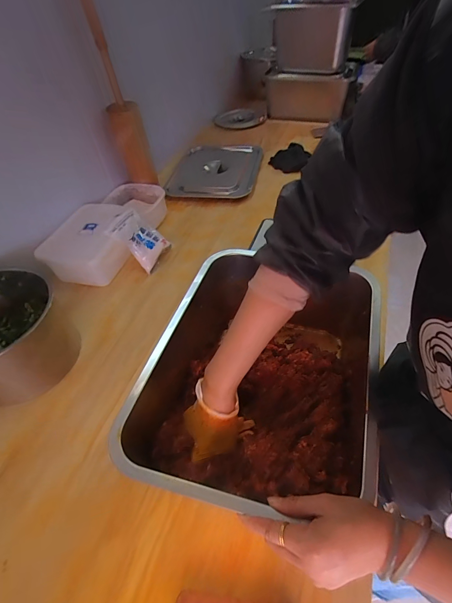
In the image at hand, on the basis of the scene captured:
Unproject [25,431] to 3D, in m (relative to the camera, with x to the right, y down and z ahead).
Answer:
(-0.341, 0.231, 0.520)

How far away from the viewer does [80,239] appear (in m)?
0.79

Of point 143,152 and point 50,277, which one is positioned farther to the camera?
point 143,152

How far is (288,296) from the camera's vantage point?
34.0 cm

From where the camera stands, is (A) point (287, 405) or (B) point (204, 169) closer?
(A) point (287, 405)

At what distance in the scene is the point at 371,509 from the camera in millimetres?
241

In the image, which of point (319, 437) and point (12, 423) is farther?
point (12, 423)

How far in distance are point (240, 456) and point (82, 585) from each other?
0.26 m

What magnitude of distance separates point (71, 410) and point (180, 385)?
0.744 feet

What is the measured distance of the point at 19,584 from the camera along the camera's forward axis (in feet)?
1.22

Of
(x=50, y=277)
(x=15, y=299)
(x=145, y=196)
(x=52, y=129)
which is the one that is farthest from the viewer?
(x=145, y=196)

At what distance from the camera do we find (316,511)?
0.805 feet

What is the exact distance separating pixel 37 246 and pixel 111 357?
1.136 feet

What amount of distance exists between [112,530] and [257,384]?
297 millimetres

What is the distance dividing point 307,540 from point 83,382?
50.8 cm

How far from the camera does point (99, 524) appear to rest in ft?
1.34

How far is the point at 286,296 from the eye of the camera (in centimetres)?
34.0

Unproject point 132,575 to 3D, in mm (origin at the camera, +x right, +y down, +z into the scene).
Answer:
(-122, 366, 360)

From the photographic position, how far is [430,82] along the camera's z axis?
0.625 ft

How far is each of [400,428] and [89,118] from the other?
1.05 metres

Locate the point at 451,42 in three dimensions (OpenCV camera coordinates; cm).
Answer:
(12.9, -14.3, 17.8)

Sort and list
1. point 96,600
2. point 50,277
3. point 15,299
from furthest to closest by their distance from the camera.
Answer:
point 50,277
point 15,299
point 96,600

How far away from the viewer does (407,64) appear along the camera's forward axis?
198 millimetres
